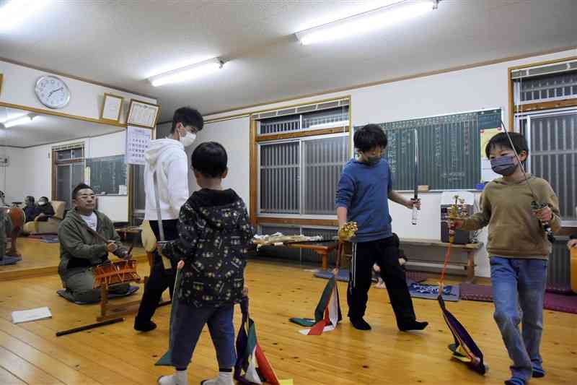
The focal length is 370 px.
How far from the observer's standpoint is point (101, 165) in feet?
17.3

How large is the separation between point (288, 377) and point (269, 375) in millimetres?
125

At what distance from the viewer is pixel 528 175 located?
1.84 m

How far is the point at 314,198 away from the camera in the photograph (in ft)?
18.6

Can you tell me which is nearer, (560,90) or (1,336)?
(1,336)

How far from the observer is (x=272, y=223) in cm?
609

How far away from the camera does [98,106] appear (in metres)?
5.20

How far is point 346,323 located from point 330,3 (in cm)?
257

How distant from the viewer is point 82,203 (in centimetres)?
320

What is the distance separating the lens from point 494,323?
9.00 ft

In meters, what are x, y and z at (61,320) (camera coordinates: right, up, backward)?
(-1.70, -0.96, -2.77)

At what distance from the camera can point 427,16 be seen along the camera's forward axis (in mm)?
3258

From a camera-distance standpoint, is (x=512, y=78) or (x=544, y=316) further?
(x=512, y=78)

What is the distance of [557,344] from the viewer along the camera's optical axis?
7.63 feet

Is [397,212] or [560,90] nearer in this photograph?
[560,90]

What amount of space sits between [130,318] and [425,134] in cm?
387

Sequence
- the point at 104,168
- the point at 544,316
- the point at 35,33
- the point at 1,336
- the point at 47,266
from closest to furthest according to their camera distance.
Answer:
1. the point at 1,336
2. the point at 544,316
3. the point at 35,33
4. the point at 47,266
5. the point at 104,168

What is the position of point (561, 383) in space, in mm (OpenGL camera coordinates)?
(1331, -928, -1795)

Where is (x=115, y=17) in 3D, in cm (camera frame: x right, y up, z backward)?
(-156, 157, -332)

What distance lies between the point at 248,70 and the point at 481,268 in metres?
3.70

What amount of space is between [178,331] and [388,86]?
14.3 ft

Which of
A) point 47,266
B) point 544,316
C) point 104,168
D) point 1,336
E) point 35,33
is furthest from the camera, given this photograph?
point 104,168

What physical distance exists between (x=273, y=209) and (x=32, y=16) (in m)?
3.96
